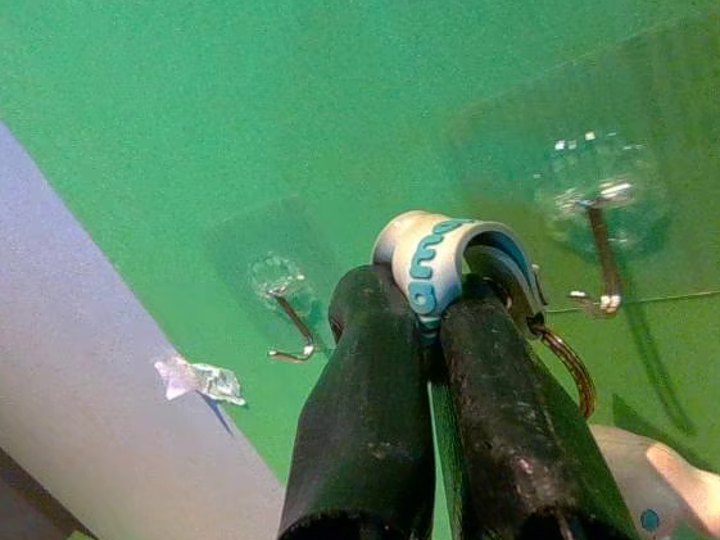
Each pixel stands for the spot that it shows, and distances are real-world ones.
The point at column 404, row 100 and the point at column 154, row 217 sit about 13.2 cm from each other.
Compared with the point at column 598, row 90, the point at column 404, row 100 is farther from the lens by 2.3 cm.
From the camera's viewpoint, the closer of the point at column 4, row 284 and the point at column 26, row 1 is the point at column 26, row 1.
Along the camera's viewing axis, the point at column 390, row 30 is 12.3 cm out.
